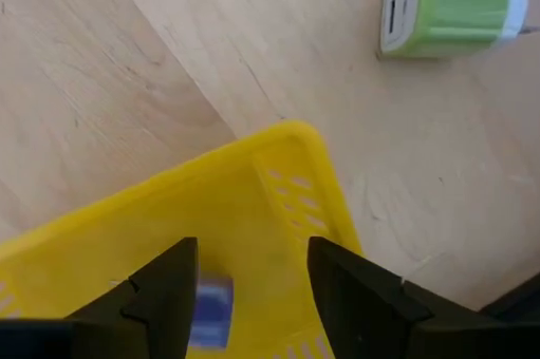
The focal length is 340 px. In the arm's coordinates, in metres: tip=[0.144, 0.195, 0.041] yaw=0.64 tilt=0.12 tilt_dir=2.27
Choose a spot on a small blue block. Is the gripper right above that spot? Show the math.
Small blue block: pixel (212, 309)
Going straight down, the gripper lands at: (243, 204)
Gap right in the picture ≈ -0.013 m
Gap up in the picture ≈ -0.031 m
Picture right, in the arm's axes = (cos(yaw), sin(yaw)) = (cos(0.64), sin(0.64)) = (0.802, 0.597)
Picture up, in the arm's axes = (-sin(yaw), cos(yaw)) = (-0.597, 0.802)
Move = gap right × picture right + gap up × picture up = -0.013 × (0.802, 0.597) + (-0.031) × (-0.597, 0.802) = (0.008, -0.033) m
Target = tip + move = (0.144, 0.195) + (0.008, -0.033) = (0.152, 0.162) m
Length of the move = √(0.008² + (-0.033)²) = 0.034 m
Lined up (within 0.02 m)? 0.034 ≥ 0.02, so no
